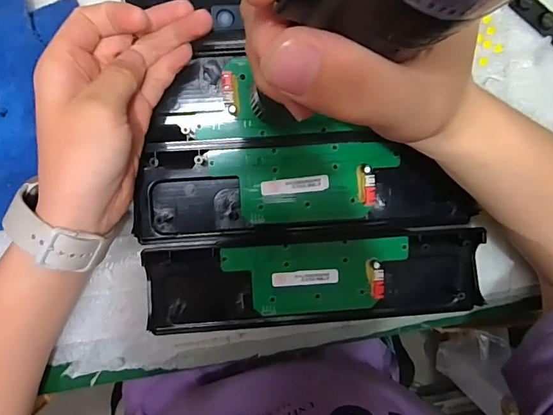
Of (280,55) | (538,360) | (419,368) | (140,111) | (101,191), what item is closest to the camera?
(280,55)

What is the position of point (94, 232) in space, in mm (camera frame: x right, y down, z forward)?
(-102, 14, 224)

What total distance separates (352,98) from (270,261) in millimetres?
204

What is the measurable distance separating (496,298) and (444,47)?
10.69 inches

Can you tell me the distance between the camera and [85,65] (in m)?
0.21

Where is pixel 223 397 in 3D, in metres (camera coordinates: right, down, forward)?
(-0.041, 0.149, 0.318)

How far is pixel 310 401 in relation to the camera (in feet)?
0.97

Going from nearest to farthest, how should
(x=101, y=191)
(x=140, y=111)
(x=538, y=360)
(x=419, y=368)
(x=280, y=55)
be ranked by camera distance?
(x=280, y=55), (x=101, y=191), (x=140, y=111), (x=538, y=360), (x=419, y=368)

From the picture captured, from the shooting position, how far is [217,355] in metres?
0.32

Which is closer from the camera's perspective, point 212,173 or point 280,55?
point 280,55

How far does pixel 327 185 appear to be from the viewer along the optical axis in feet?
0.98

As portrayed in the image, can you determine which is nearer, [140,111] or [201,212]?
[140,111]

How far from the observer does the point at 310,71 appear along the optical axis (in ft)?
0.35

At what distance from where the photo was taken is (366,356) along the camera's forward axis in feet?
1.46

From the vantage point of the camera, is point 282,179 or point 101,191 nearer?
point 101,191

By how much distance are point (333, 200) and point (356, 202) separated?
0.02 metres

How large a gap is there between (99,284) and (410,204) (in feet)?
0.81

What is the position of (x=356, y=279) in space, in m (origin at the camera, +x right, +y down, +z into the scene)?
(0.059, 0.054, 0.308)

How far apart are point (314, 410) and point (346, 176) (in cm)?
16.7

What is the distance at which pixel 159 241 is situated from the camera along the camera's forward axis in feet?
0.96

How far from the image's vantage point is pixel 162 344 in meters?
0.31

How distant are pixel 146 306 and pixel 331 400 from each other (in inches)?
5.80

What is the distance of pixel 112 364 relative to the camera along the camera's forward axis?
30.8 cm
